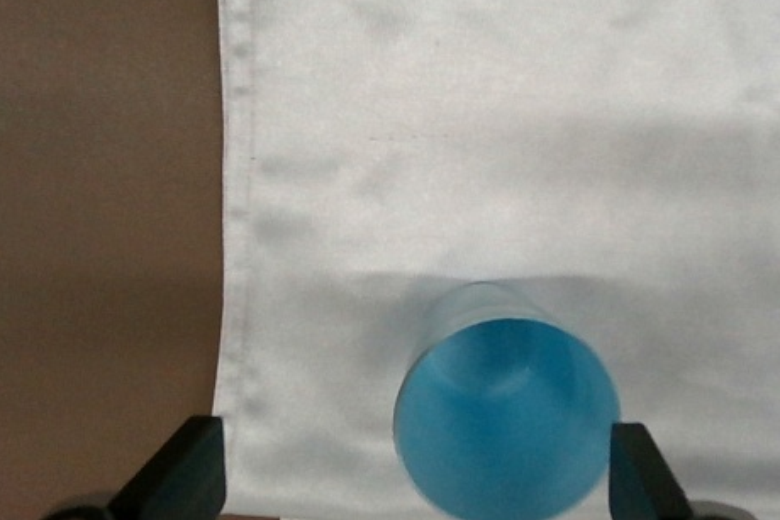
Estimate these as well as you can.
the blue cup at [509, 407] ahead of fingertips along the approach axis (meters) = 0.124
the blue cup at [509, 407] side relative to gripper (left/right) = right
the shiny white cloth at [633, 56] offset from gripper (L/R) (meters) = right: 0.086
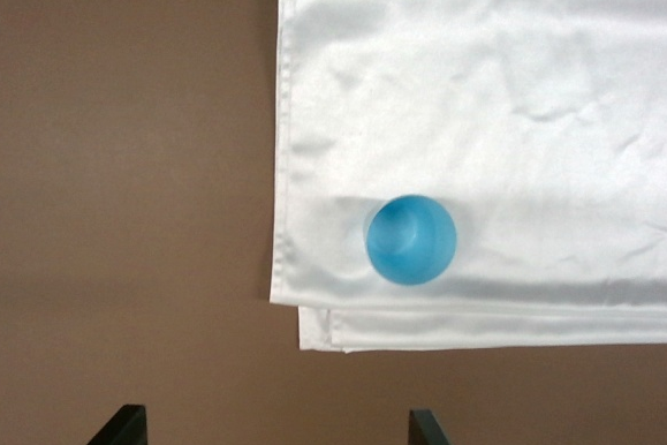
the blue cup at [411, 233] ahead of fingertips along the approach axis (meters) = 0.254
the blue cup at [411, 233] side relative to gripper (left/right) = right
the shiny white cloth at [508, 100] offset from gripper (L/R) (meters) = right: 0.203
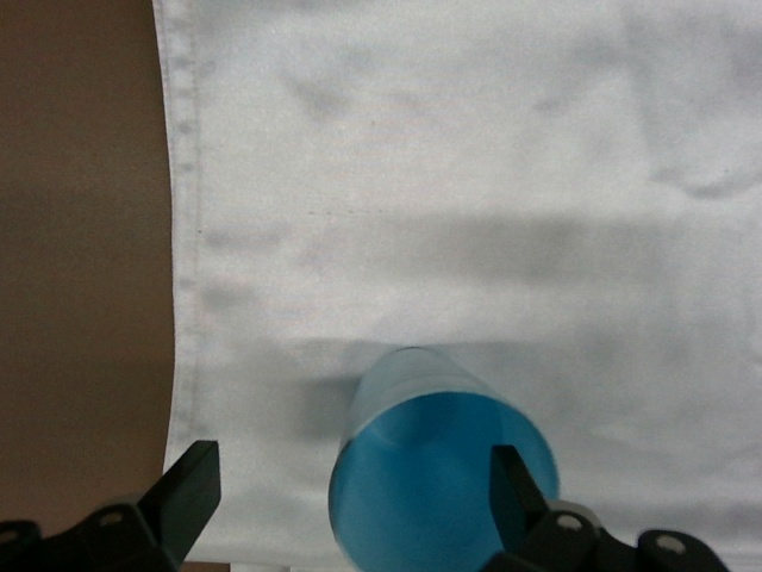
the blue cup at [408, 493] ahead of fingertips along the approach axis (meters) = 0.031
the shiny white cloth at [508, 185] side relative to gripper (left/right) = right
the blue cup at [408, 493] offset from gripper (L/R) (meters) = right: 0.021
